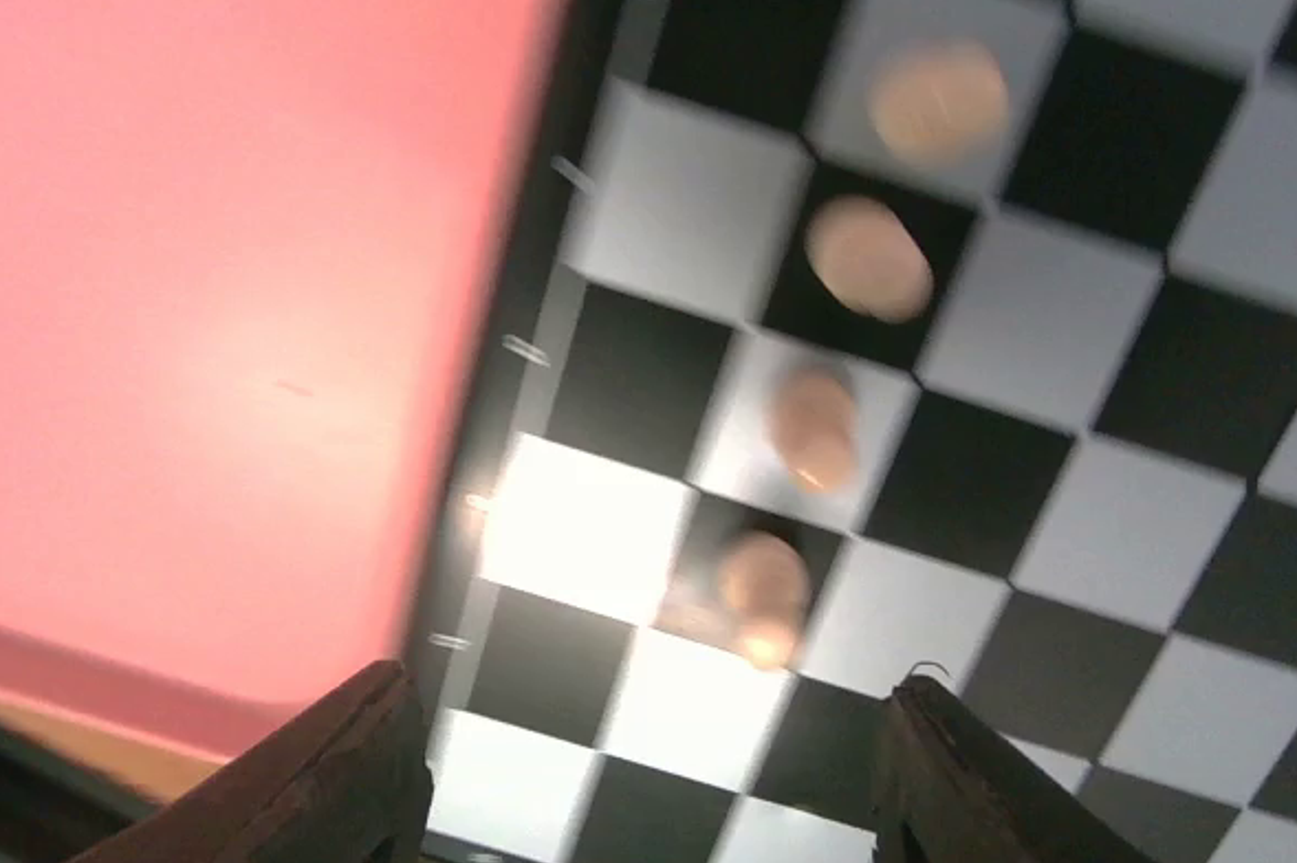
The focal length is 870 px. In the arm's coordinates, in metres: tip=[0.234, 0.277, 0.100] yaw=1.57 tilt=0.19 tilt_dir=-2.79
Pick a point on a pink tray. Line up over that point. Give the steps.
Pink tray: pixel (238, 111)
Where the gripper would land: (684, 494)
Gap right in the picture: about -0.085 m
Gap up in the picture: about 0.069 m
Picture right, in the arm's axes = (cos(yaw), sin(yaw)) = (cos(1.57), sin(1.57)) = (0.001, 1.000)
Picture up, in the arm's axes = (-sin(yaw), cos(yaw)) = (-1.000, 0.001)
Move = gap right * picture right + gap up * picture up = -0.085 * (0.001, 1.000) + 0.069 * (-1.000, 0.001) = (-0.069, -0.085) m
Goal = tip + move = (0.234, 0.277) + (-0.069, -0.085) = (0.165, 0.192) m
Distance to move = sqrt((-0.069)^2 + (-0.085)^2) = 0.109 m
Lined up to begin with (within 0.02 m)? 0.109 >= 0.02, so no
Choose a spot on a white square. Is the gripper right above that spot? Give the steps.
White square: pixel (1207, 727)
Where the gripper would land: (684, 494)
Gap right in the picture: about 0.103 m
Gap up in the picture: about -0.046 m
Picture right, in the arm's axes = (cos(yaw), sin(yaw)) = (cos(1.57), sin(1.57)) = (0.001, 1.000)
Picture up, in the arm's axes = (-sin(yaw), cos(yaw)) = (-1.000, 0.001)
Move = gap right * picture right + gap up * picture up = 0.103 * (0.001, 1.000) + (-0.046) * (-1.000, 0.001) = (0.046, 0.103) m
Goal = tip + move = (0.234, 0.277) + (0.046, 0.103) = (0.280, 0.380) m
Distance to move = sqrt(0.046^2 + 0.103^2) = 0.113 m
Lined up (within 0.02 m)? 0.113 >= 0.02, so no
